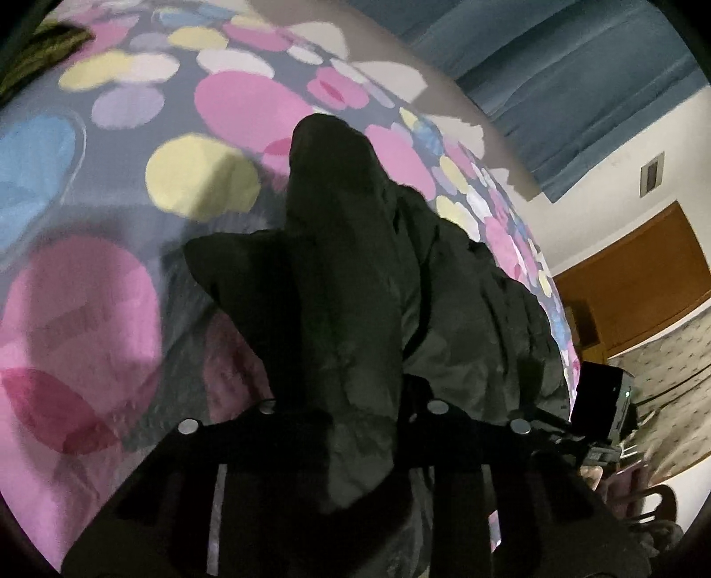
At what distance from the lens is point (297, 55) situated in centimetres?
36.2

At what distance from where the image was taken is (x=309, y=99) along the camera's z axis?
1.040 feet

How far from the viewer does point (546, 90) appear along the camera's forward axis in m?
0.58

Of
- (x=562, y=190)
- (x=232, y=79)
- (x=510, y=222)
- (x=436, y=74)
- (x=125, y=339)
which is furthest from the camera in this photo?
(x=562, y=190)

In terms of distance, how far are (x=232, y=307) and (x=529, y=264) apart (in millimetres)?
861

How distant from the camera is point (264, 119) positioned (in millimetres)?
238

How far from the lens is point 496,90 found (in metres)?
0.57

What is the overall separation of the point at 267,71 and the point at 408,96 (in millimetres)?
588

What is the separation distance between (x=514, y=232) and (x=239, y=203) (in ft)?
2.78

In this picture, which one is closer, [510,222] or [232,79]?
[232,79]

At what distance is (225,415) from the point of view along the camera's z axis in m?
0.12

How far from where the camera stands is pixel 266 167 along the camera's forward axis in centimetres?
21.1

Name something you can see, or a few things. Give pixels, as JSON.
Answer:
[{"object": "dark green cloth", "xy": [39, 48]}, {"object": "patterned floor", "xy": [666, 400]}, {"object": "jacket", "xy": [337, 267]}, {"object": "wooden door", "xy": [630, 285]}]

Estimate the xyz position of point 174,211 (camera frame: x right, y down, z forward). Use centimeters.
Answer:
(-11.6, -4.9, 14.3)

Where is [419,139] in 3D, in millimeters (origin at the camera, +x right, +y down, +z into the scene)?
(137, -323, 524)

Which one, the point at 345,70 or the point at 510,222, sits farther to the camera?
the point at 510,222

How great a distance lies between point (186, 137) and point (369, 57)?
2.243 ft

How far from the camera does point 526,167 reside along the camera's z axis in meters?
0.87
